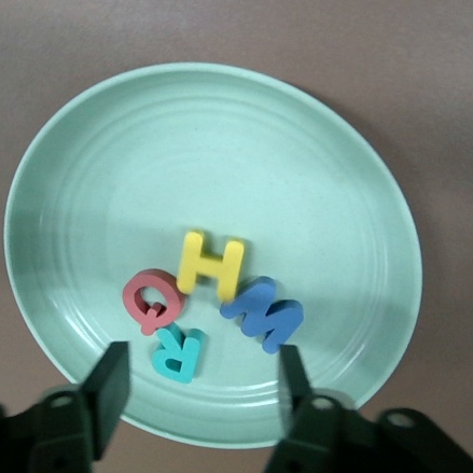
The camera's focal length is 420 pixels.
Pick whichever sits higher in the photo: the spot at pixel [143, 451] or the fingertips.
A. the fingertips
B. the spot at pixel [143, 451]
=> A
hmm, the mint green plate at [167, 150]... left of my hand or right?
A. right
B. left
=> B
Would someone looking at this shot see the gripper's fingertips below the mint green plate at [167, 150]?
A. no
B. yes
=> B
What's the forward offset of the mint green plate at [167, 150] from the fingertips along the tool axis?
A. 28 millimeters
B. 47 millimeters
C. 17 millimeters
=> B
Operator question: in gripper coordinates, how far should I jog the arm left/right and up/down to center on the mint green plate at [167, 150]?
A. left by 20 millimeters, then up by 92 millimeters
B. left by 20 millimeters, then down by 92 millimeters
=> A
